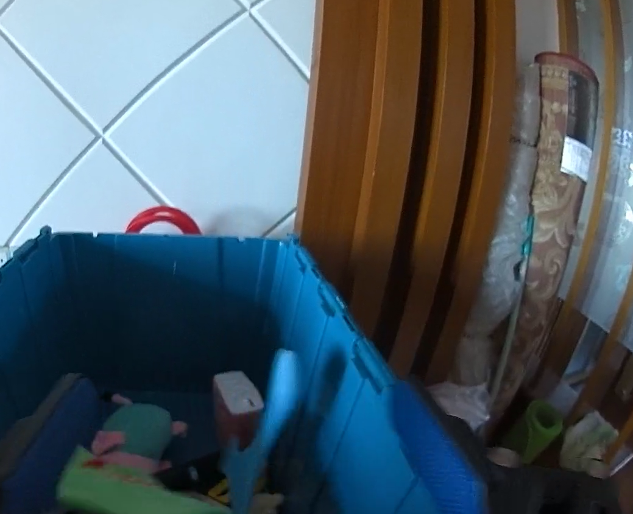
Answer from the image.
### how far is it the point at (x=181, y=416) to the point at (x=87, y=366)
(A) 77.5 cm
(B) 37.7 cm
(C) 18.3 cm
(C)

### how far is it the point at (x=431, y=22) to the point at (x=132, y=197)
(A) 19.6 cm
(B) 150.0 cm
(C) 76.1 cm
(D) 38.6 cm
(C)

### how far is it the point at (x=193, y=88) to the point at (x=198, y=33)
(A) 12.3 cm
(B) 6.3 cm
(A)

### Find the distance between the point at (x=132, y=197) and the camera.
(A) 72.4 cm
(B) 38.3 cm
(A)

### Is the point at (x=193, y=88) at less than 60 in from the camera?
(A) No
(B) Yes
(B)

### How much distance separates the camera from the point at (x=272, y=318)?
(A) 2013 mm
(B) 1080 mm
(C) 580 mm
(C)

